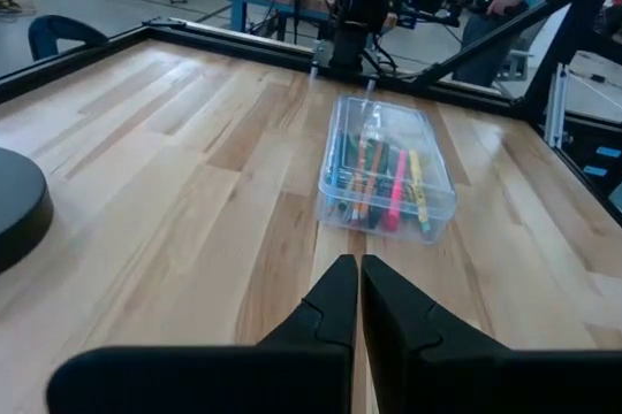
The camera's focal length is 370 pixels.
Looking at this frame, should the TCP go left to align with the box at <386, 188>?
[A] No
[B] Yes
[A] No
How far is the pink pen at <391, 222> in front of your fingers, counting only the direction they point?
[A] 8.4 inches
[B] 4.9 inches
[A] 8.4 inches
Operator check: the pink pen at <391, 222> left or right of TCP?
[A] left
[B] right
[B] right
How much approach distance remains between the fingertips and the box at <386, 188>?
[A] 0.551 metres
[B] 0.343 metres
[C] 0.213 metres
[C] 0.213 metres
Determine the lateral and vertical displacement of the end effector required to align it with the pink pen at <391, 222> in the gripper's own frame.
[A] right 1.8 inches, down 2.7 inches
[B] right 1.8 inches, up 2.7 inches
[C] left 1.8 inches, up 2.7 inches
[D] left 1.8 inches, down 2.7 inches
[A] right 1.8 inches, down 2.7 inches
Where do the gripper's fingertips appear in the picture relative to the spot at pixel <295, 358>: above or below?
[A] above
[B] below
[A] above
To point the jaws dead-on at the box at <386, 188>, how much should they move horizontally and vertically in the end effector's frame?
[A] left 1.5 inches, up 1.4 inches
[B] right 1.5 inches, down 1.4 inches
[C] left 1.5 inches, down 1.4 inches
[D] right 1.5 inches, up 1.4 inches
[B] right 1.5 inches, down 1.4 inches
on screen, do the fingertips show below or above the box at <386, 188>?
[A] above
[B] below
[B] below
